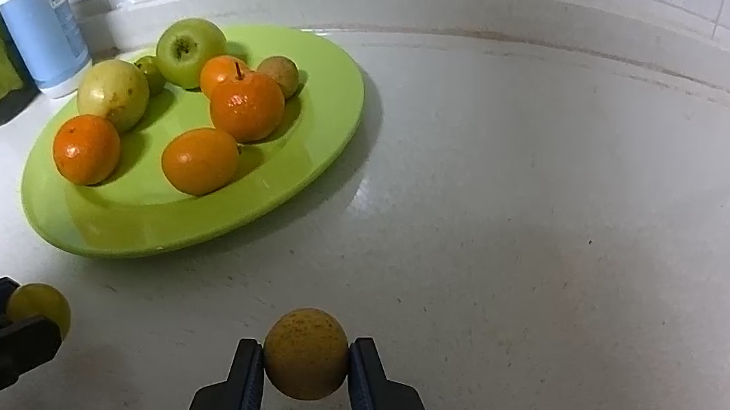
[request] open gripper how much for the small yellow-brown fruit in centimetres? Number only.
[reply] 2.4
[request] Which one is more in the foreground, the small yellow-brown fruit or the plate?
[reply] small yellow-brown fruit
